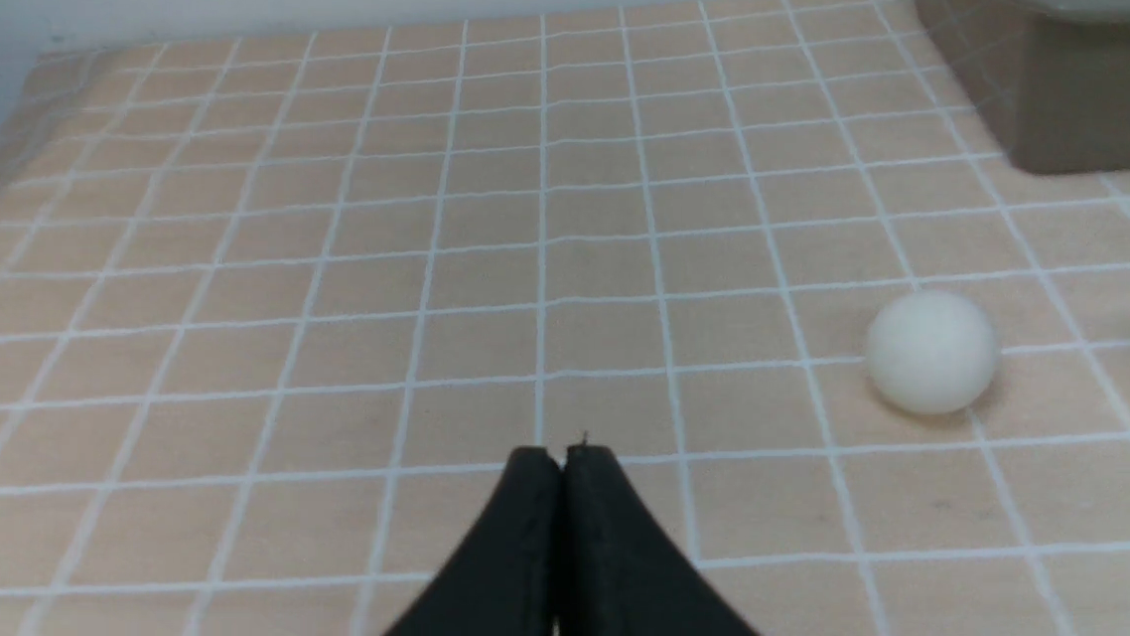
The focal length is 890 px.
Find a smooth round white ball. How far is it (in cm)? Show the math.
Position in the image: (932, 351)
Edges: (932, 290), (932, 413)
Size in the image = 413 - 290 = 123 px
Physical size ~ 3.8 cm
Distance from the camera = focal length * physical size / size in the image = 890 * 3.8 / 123 = 27.5 cm
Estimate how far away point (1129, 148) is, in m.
0.363
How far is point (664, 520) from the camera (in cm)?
27.3
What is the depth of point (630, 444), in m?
0.295
